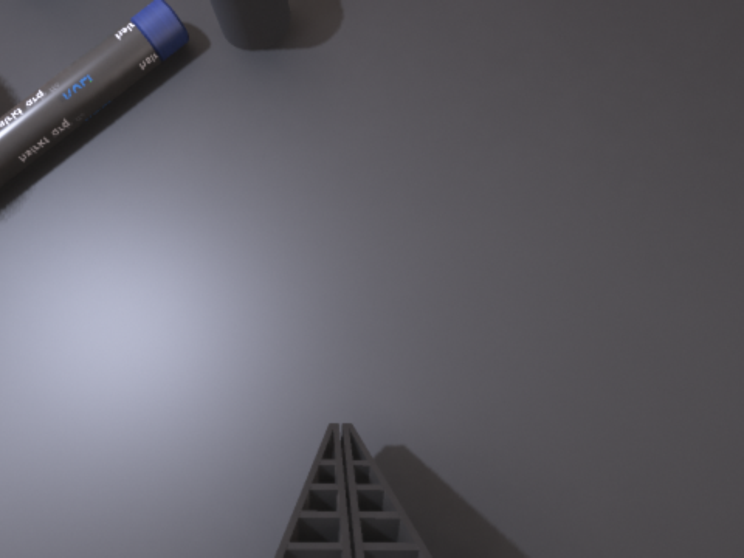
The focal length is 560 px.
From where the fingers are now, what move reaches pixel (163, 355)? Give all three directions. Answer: Left 2.1 in, up 0.1 in and forward 1.4 in
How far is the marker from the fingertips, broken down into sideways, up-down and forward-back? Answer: Left 3.9 in, up 2.4 in and forward 3.2 in
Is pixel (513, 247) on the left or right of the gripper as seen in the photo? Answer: Right
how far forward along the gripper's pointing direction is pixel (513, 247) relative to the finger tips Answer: 1.9 in
